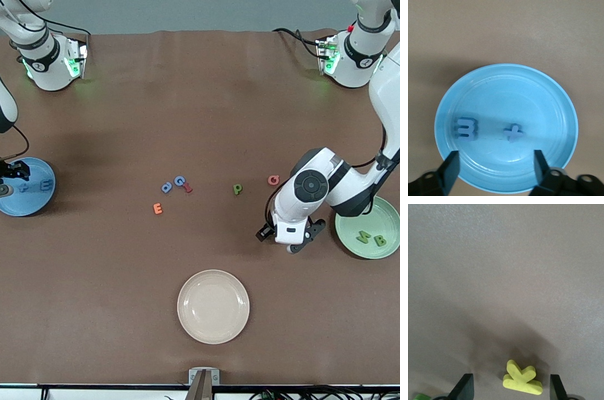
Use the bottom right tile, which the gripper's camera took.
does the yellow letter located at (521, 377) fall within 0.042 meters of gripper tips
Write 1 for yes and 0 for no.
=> 1
